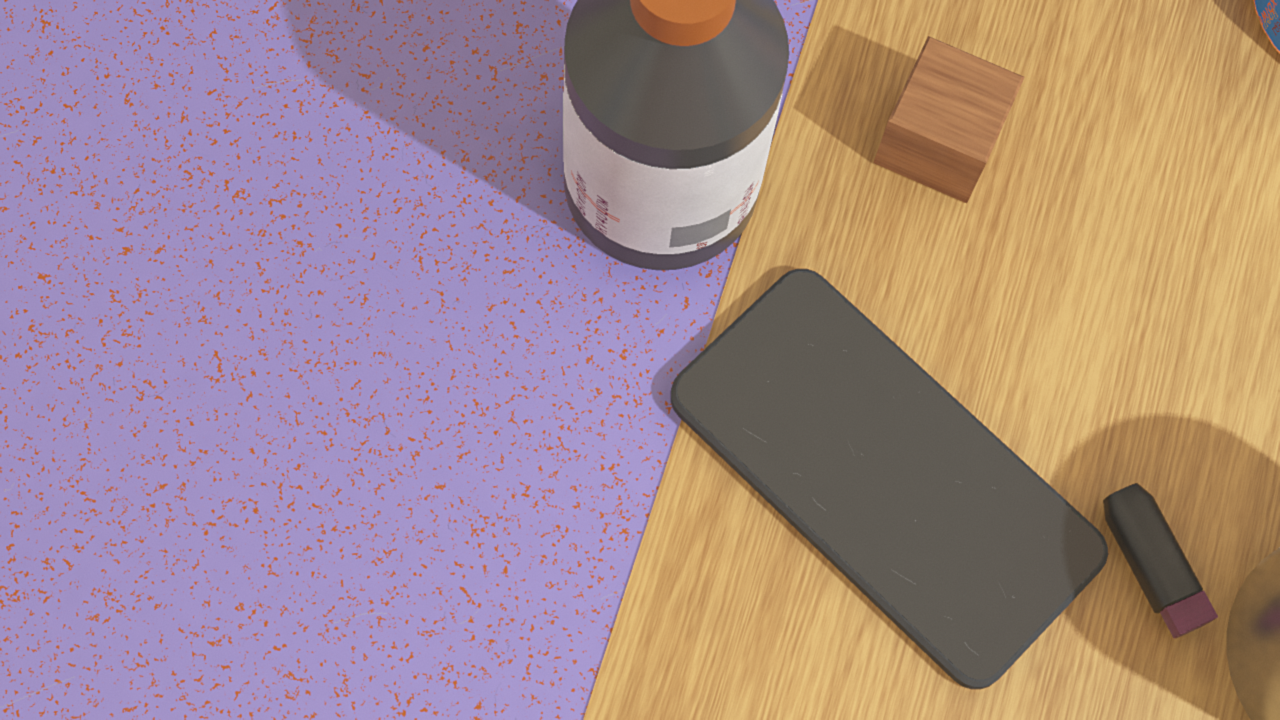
Is the plug @ (1157, 560) less than 1.3 m from the camera?
A) No
B) Yes
Answer:
B
Range to the block @ (947, 119)?
A) 0.658 m
B) 0.970 m
C) 0.446 m
Answer:
A
How far off is the phone @ (889, 477) from whoever took this picture?
A) 1.346 m
B) 0.645 m
Answer:
B
Give me the range from the camera to pixel (1056, 318).
A) 0.947 m
B) 0.674 m
Answer:
B
Which is the closer of the two, pixel (619, 70) or pixel (17, 32)?
A) pixel (619, 70)
B) pixel (17, 32)
Answer:
A
